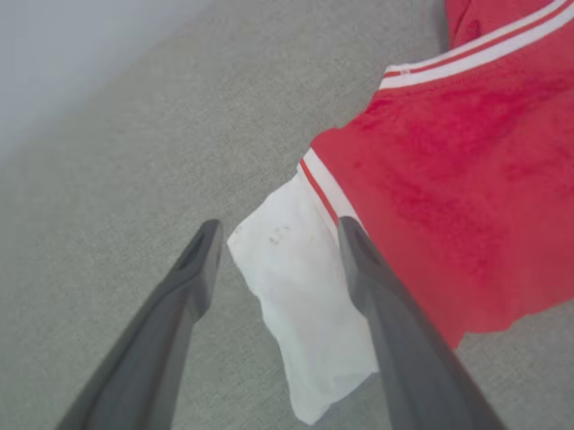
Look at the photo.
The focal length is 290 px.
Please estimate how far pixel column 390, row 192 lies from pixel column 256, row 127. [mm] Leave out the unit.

114

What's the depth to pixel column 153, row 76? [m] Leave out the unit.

0.273

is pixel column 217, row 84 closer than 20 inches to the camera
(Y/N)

Y

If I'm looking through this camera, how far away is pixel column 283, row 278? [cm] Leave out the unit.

17.1

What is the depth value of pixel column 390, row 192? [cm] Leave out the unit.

16.8

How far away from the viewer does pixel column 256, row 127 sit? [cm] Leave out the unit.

22.3

